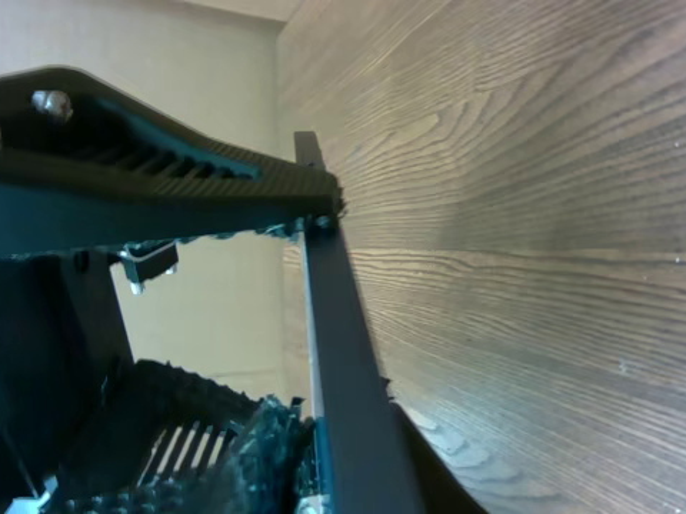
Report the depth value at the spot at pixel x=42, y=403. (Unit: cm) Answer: The depth is 12.4 cm.
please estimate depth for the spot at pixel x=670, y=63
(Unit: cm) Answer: 23.6 cm, roughly.
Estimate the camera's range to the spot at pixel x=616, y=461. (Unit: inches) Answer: The camera is 10.7 in from the spot at pixel x=616, y=461.
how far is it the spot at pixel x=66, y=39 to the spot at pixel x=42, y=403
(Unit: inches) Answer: Roughly 30.3 in in a straight line.
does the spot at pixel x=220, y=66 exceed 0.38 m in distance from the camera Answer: yes
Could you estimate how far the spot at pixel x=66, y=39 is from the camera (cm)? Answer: Its depth is about 70.2 cm.
